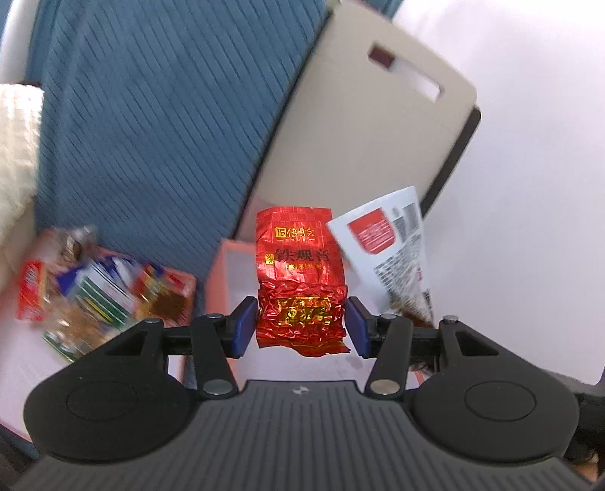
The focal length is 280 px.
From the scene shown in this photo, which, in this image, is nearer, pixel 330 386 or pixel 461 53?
pixel 330 386

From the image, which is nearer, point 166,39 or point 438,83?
point 166,39

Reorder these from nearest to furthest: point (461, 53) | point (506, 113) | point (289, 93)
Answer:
point (289, 93)
point (506, 113)
point (461, 53)

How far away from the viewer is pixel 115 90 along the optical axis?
265mm

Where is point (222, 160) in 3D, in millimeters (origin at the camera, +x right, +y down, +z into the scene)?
(-104, -101, 348)

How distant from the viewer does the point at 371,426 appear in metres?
0.05

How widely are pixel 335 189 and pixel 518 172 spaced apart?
41.6cm

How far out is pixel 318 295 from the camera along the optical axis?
0.14m

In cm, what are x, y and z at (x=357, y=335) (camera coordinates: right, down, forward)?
(2.3, 4.2, 11.5)

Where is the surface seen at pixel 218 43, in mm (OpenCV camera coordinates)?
(-98, -225, 259)

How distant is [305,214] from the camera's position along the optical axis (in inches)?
6.85

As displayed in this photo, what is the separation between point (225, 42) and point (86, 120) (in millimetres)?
217

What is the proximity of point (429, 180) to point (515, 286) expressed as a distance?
0.908 feet

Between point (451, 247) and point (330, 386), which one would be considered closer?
point (330, 386)

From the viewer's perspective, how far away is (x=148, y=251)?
423 millimetres

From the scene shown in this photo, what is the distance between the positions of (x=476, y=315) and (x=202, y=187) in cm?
57.7

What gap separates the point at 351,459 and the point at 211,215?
0.39 m

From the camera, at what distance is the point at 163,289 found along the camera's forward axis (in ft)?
1.37

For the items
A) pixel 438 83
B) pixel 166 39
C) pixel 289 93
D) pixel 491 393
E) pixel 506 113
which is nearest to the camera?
pixel 491 393

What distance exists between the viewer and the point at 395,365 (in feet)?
0.23

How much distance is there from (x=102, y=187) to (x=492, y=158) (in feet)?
2.56

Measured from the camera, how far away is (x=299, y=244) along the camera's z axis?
160mm

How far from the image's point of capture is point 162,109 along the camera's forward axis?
0.974 ft
